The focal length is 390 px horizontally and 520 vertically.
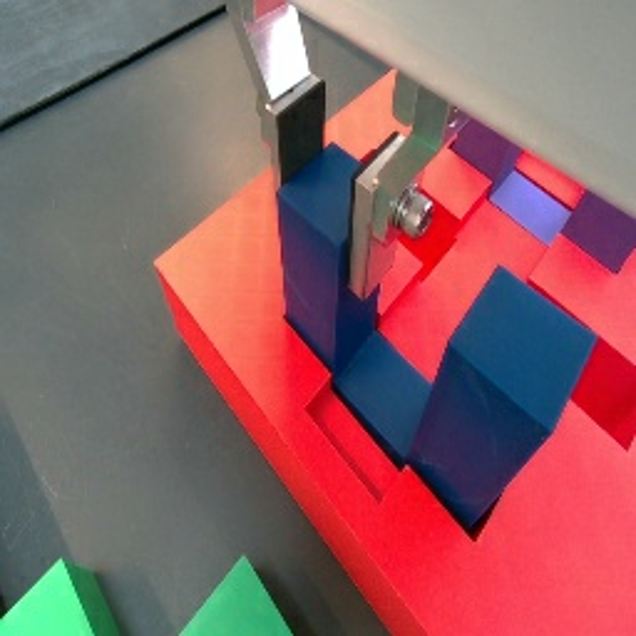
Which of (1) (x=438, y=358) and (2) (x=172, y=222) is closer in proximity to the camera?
(1) (x=438, y=358)

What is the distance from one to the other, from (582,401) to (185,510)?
21.0cm

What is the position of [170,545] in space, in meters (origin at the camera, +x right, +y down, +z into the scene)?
(-0.068, 0.082, 0.186)

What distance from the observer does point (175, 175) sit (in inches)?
11.46

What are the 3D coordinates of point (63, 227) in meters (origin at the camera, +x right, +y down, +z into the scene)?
(-0.172, -0.047, 0.267)

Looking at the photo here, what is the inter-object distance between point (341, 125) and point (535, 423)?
0.181 meters

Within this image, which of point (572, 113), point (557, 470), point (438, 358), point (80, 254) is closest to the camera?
point (572, 113)

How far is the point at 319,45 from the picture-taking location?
371 millimetres

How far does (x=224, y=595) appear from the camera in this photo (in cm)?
15.1

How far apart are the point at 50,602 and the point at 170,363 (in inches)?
3.99

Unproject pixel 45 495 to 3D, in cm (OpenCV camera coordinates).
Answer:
(-13.3, 6.7, 19.3)

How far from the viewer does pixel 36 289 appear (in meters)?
0.245

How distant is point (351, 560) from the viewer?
6.41 inches

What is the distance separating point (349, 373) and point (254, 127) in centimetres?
20.1

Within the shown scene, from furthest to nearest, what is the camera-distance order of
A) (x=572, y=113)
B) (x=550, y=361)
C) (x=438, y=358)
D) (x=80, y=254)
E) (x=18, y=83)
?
1. (x=18, y=83)
2. (x=80, y=254)
3. (x=438, y=358)
4. (x=550, y=361)
5. (x=572, y=113)

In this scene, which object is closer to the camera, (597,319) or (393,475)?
(393,475)

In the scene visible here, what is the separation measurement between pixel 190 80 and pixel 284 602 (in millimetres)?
319

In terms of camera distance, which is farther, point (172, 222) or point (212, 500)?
point (172, 222)

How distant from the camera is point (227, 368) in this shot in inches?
6.82

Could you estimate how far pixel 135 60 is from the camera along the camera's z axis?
1.161 feet

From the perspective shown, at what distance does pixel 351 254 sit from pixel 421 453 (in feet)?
0.217

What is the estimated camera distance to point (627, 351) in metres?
0.176

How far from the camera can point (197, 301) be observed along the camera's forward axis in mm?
181
